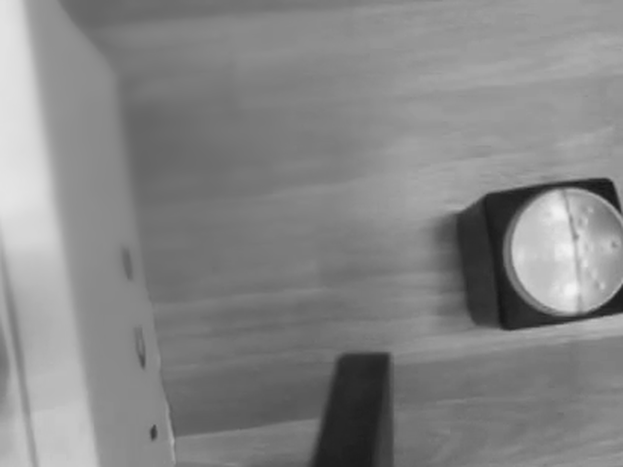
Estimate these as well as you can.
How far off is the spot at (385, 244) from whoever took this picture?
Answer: About 32.4 centimeters.
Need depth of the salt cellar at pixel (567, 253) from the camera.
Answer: Maybe 26.8 centimeters.
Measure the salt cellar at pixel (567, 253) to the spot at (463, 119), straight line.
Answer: About 7.2 centimeters apart.
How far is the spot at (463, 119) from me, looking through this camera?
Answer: The camera is 32.6 centimeters from the spot at (463, 119).
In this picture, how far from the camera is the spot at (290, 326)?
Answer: 32.4 centimeters or so.
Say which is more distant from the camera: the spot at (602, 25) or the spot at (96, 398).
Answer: It's the spot at (602, 25).
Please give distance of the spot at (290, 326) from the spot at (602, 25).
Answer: The distance is about 12.9 centimeters.
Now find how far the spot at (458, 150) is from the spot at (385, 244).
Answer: I'd say 3.5 centimeters.
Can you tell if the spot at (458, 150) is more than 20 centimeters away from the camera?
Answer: yep
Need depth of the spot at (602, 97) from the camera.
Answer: Estimated at 32.6 centimeters.
